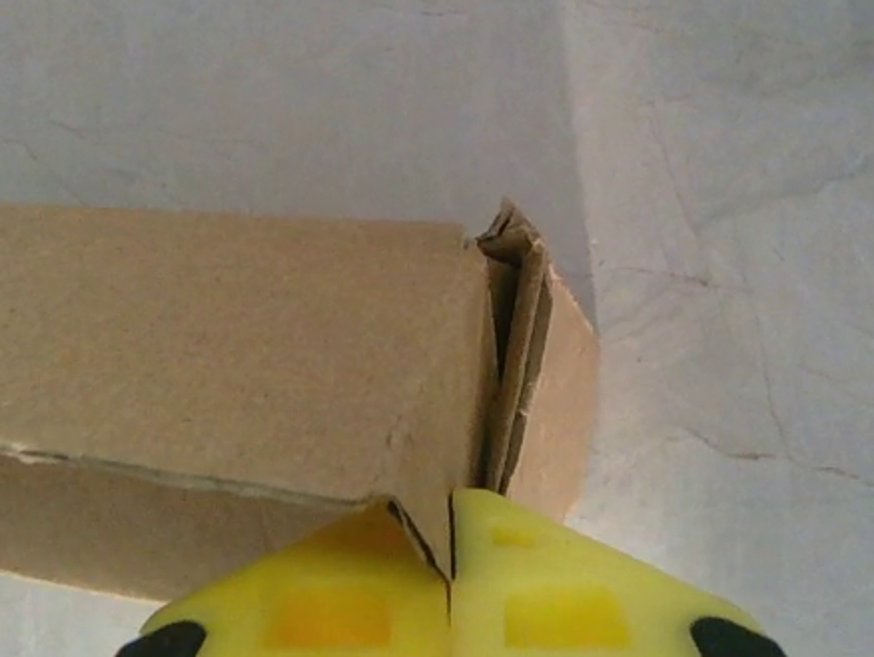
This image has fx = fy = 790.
Operator: In 3D, how far are the fingertips from the box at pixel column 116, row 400?
Robot: approx. 44mm
